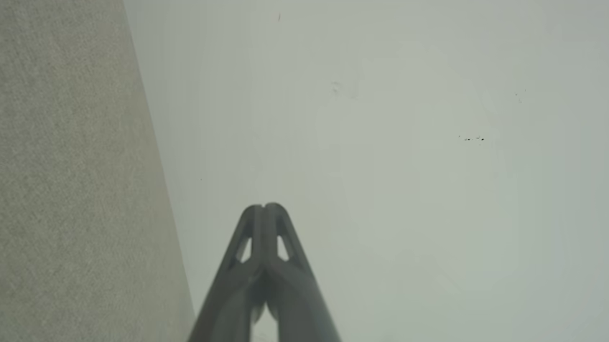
The wall near (470, 158) is at a depth of 0.669 m.
The point at (244, 86) is at a depth of 0.578 m.
The point at (530, 6) is at a depth of 0.540 m.
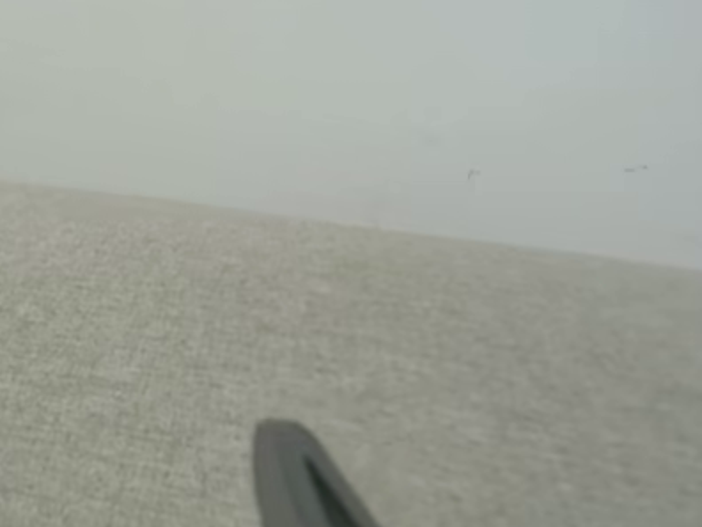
The point at (444, 27) is at a depth of 0.443 m.
The point at (98, 394) is at a depth of 0.170 m.
The point at (569, 417) is at a depth of 0.197 m.
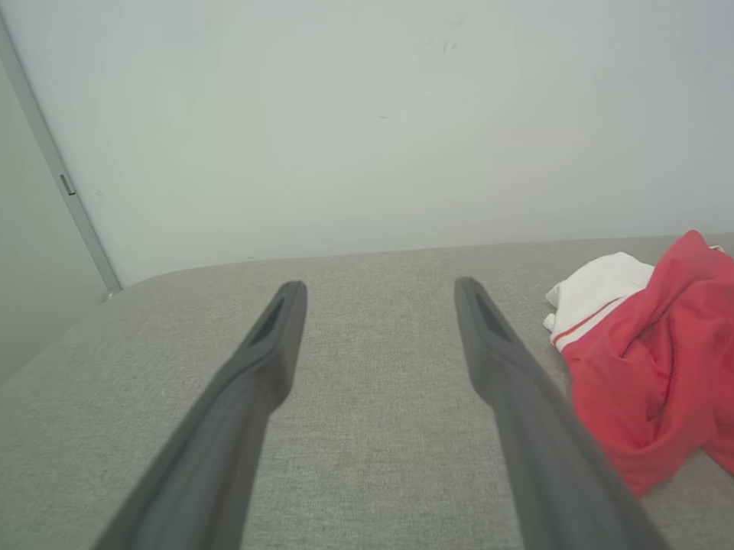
The garment near (706, 367) is at a depth of 0.187 m.
The point at (310, 393) is at a depth of 0.287 m.
The point at (238, 122) is at a depth of 0.612 m.
